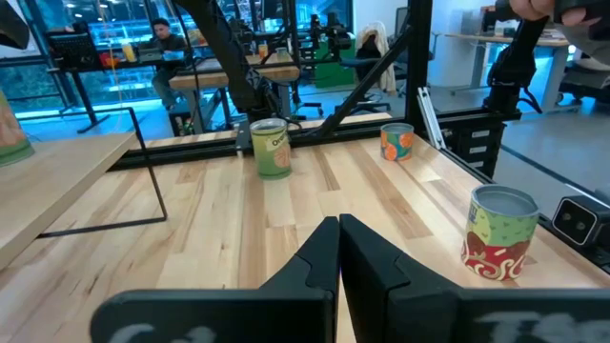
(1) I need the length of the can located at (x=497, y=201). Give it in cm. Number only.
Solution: 10.1
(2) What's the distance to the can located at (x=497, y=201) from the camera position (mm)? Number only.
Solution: 340
